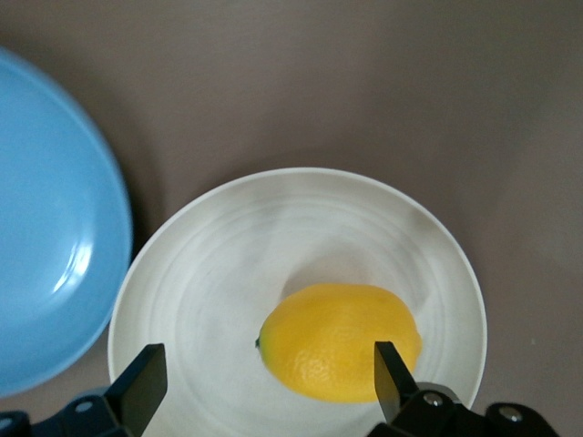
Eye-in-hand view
For the beige-cream plate at (229, 264) and the blue plate at (46, 256), which is farther from the gripper's fingertips?
blue plate
Someone wants to drag the blue plate at (46, 256) to the lemon at (339, 341). Do they drag it right or left in the picture?
right
Relative to the photo, should the lemon at (339, 341) be pushed down or up so it arrives at the beige-cream plate at (229, 264)?
up
